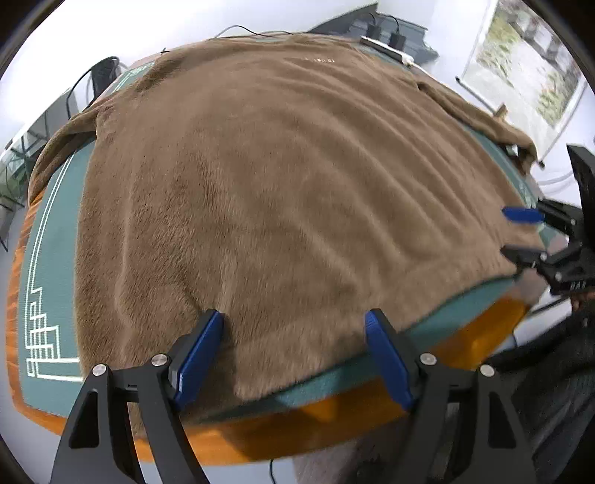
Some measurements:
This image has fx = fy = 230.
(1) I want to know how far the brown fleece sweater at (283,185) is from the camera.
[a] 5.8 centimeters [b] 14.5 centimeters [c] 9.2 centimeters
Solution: b
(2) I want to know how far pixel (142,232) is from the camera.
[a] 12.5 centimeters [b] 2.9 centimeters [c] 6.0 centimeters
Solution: a
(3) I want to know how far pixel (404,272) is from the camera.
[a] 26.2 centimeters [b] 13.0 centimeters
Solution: b
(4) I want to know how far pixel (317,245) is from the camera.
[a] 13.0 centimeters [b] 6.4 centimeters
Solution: a
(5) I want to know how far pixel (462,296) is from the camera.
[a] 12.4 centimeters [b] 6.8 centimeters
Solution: a
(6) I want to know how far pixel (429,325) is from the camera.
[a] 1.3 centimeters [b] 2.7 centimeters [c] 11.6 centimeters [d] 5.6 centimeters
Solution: c
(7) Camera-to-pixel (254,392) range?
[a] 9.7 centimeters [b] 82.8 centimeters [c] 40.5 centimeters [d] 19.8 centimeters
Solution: a
